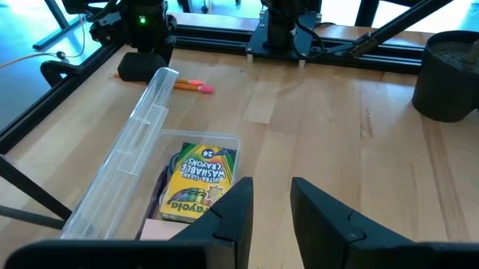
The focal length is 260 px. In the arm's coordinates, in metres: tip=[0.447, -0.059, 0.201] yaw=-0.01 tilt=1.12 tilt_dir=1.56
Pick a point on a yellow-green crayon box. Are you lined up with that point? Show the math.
Yellow-green crayon box: pixel (197, 179)
Going straight down, the gripper lands: below the image
Error right in the image ≈ -0.069 m
Error up in the image ≈ 0.124 m
Image right, in the arm's axes = (cos(yaw), sin(yaw)) = (cos(-0.01), sin(-0.01)) = (1.000, -0.010)
Image up, in the arm's axes = (-sin(yaw), cos(yaw)) = (0.010, 1.000)
Move = error right · image right + error up · image up = -0.069 · (1.000, -0.010) + 0.124 · (0.010, 1.000) = (-0.068, 0.125) m
Goal = tip + move = (0.447, -0.059) + (-0.068, 0.125) = (0.379, 0.066) m
Length of the move = √((-0.068)² + 0.125²) = 0.142 m
Lined up (within 0.02 m)? 0.142 ≥ 0.02, so no
